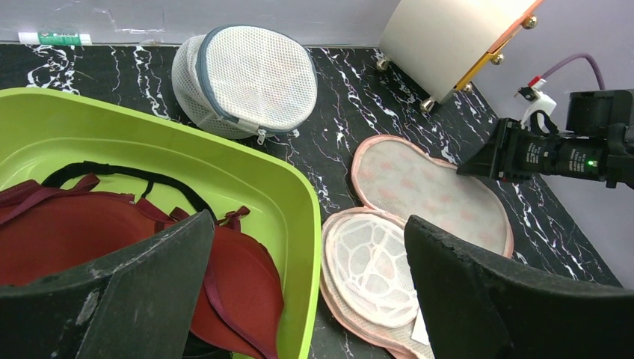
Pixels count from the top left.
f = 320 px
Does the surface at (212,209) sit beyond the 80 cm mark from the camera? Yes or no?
No.
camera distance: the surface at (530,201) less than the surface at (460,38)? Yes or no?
No.
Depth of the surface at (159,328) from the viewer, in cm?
9.9 cm.
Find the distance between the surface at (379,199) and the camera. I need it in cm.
49.4 cm.
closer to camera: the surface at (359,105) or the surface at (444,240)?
The surface at (444,240).
